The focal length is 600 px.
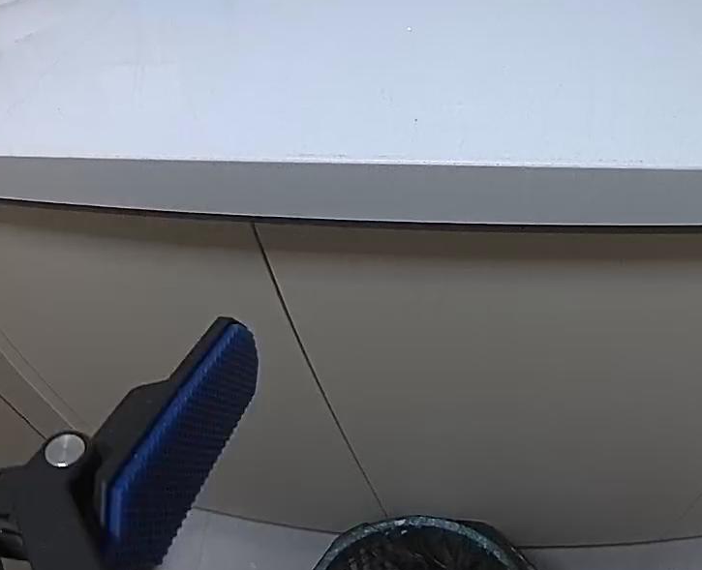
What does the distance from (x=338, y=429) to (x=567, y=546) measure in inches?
19.34

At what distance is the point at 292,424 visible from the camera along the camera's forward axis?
572mm

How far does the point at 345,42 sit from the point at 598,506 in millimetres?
584

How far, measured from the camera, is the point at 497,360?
16.20 inches

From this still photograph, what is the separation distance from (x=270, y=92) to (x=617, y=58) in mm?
206

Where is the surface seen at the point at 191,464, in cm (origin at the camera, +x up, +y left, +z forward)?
(-3.0, 2.7, 9.2)

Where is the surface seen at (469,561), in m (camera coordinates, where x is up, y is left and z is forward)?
(-0.388, -0.137, 0.754)

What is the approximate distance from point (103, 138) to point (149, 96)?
0.045m

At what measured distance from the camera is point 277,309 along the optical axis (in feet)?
1.374

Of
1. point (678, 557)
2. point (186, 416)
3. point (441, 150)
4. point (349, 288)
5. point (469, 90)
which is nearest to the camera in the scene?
point (186, 416)

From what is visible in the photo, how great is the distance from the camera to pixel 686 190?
24.7 cm

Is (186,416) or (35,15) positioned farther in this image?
(35,15)

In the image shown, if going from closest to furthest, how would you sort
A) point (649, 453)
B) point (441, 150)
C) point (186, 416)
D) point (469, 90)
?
point (186, 416) → point (441, 150) → point (469, 90) → point (649, 453)

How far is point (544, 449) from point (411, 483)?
180 millimetres

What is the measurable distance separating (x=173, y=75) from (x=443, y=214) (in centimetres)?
20.8

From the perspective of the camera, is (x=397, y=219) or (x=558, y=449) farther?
(x=558, y=449)

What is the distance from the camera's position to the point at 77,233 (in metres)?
0.409

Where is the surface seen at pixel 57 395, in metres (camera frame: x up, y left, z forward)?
(-0.156, 0.384, 0.700)

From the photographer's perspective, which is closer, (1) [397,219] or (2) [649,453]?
(1) [397,219]

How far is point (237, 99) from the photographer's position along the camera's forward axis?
1.090 feet

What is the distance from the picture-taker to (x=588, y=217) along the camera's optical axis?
10.73 inches

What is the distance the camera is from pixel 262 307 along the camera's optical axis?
422mm

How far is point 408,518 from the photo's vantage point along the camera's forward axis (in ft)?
2.416
